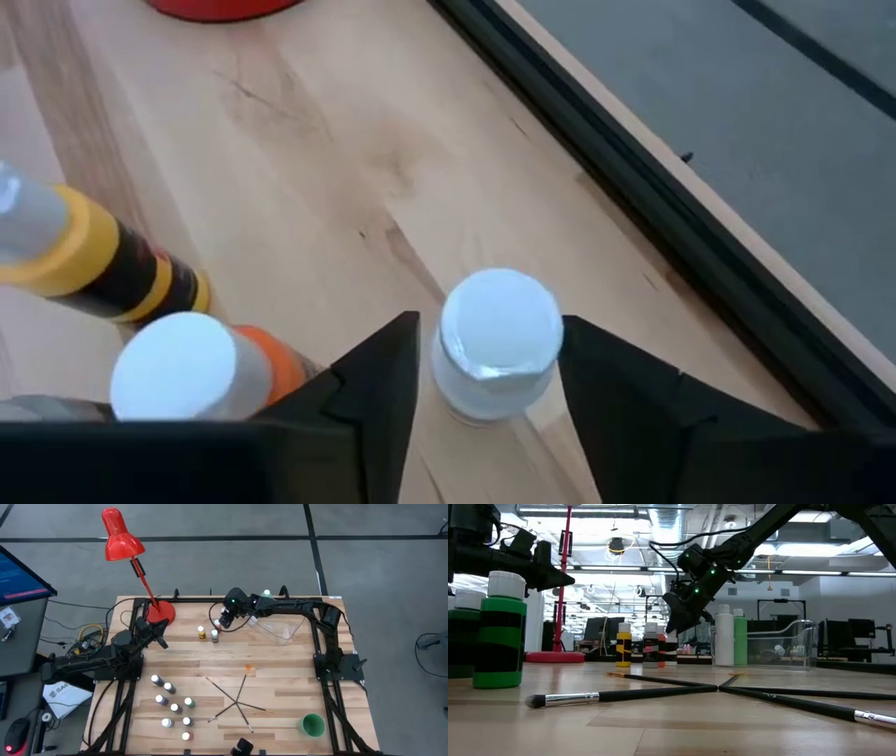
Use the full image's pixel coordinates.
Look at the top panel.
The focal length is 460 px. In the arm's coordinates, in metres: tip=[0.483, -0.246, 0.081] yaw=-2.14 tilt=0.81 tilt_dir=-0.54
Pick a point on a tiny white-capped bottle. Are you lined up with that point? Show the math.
Tiny white-capped bottle: pixel (500, 336)
Where the gripper would land if lowered vertically: (492, 332)
Gap right in the image ≈ 0.000 m
Gap up in the image ≈ -0.004 m
Image right, in the arm's axes = (cos(yaw), sin(yaw)) = (cos(-2.14), sin(-2.14)) = (-0.539, -0.842)
Image up, in the arm's axes = (-sin(yaw), cos(yaw)) = (0.842, -0.539)
Move = gap right × image right + gap up × image up = 0.000 × (-0.539, -0.842) + (-0.004) × (0.842, -0.539) = (-0.003, 0.002) m
New position = tip + move = (0.483, -0.246) + (-0.003, 0.002) = (0.480, -0.244) m
Length of the move = √((-0.003)² + 0.002²) = 0.004 m
Lined up (within 0.02 m)? 0.004 < 0.02, so yes
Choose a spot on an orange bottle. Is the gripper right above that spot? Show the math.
Orange bottle: pixel (212, 367)
Where the gripper would land if lowered vertically: (492, 332)
Gap right in the image ≈ -0.061 m
Gap up in the image ≈ -0.011 m
Image right, in the arm's axes = (cos(yaw), sin(yaw)) = (cos(-2.14), sin(-2.14)) = (-0.539, -0.842)
Image up, in the arm's axes = (-sin(yaw), cos(yaw)) = (0.842, -0.539)
Move = gap right × image right + gap up × image up = -0.061 × (-0.539, -0.842) + (-0.011) × (0.842, -0.539) = (0.024, 0.057) m
New position = tip + move = (0.483, -0.246) + (0.024, 0.057) = (0.507, -0.189) m
Length of the move = √(0.024² + 0.057²) = 0.062 m
Lined up (within 0.02 m)? 0.062 ≥ 0.02, so no
